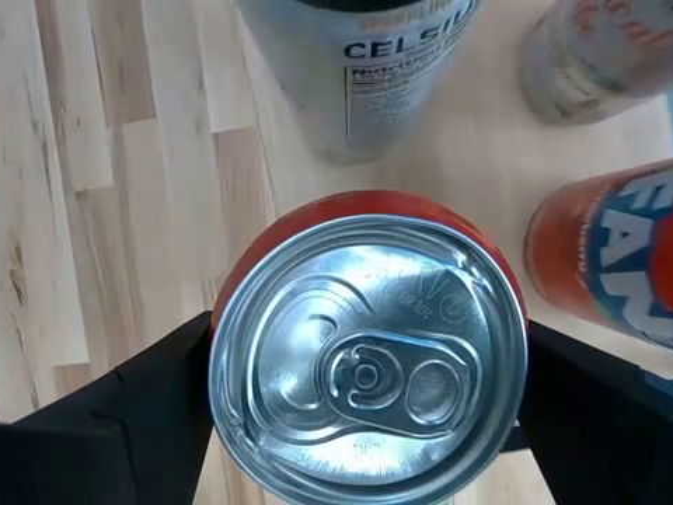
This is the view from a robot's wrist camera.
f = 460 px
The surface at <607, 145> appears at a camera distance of 22.0 cm.
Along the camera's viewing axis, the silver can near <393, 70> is 9.4 cm out.
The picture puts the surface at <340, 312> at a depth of 8.1 cm.
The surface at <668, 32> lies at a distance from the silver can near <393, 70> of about 9.6 cm.
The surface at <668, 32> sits 13.3 cm from the camera.
